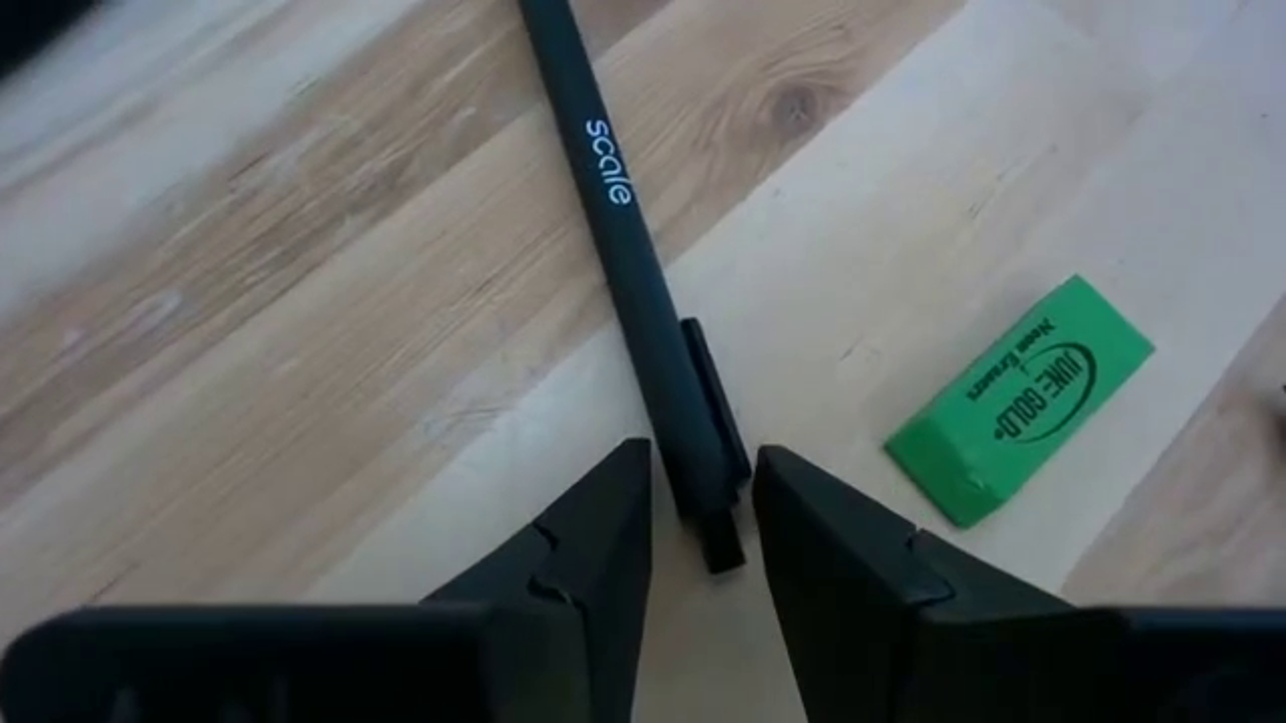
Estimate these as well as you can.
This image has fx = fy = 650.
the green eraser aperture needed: 2 cm
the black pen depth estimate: 12 cm
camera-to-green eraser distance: 11 cm
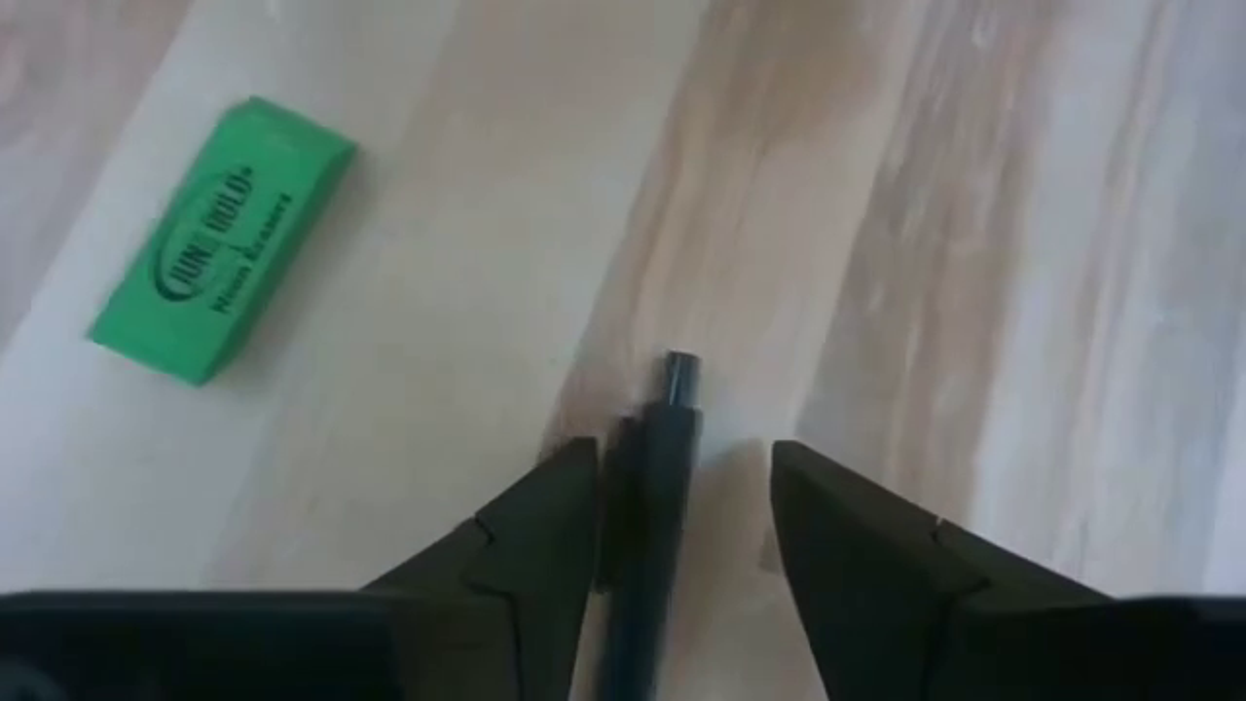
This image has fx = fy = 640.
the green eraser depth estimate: 10 cm
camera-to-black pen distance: 11 cm
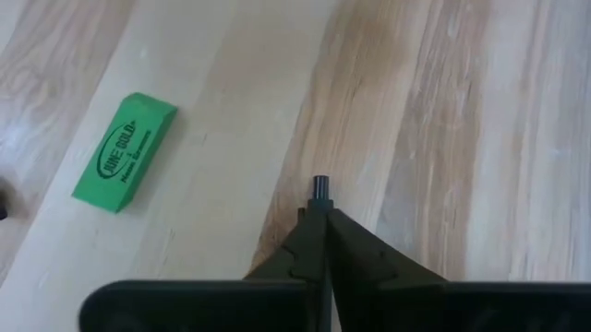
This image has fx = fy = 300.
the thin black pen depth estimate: 12 cm
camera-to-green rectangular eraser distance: 12 cm
